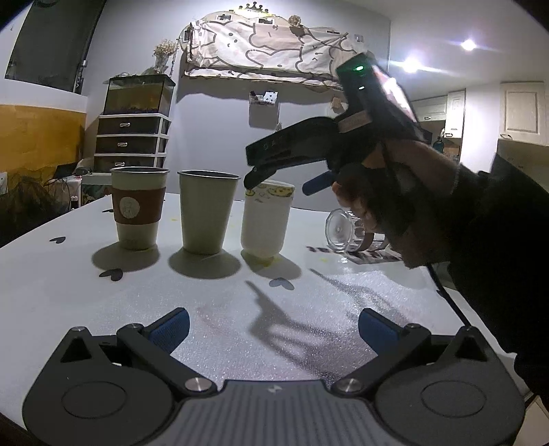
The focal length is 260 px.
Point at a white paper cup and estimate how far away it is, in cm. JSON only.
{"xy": [267, 203], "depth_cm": 32.3}
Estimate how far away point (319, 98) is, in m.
1.20
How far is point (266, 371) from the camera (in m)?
0.17
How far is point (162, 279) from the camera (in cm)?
26.1
